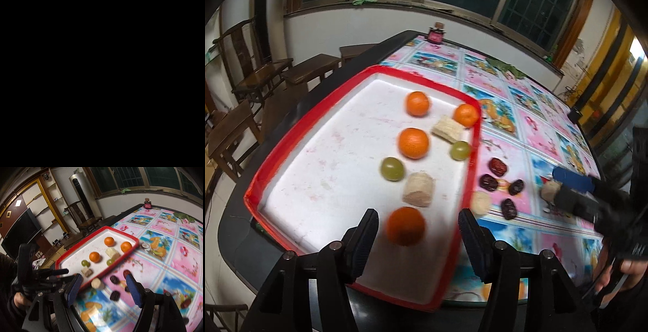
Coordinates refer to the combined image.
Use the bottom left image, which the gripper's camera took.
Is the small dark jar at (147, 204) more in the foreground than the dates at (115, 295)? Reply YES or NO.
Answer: NO
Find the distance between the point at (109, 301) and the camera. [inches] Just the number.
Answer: 6.4
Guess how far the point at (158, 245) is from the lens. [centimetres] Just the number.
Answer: 21.8
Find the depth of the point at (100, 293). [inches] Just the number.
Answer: 7.3
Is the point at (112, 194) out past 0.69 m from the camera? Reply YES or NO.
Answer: YES
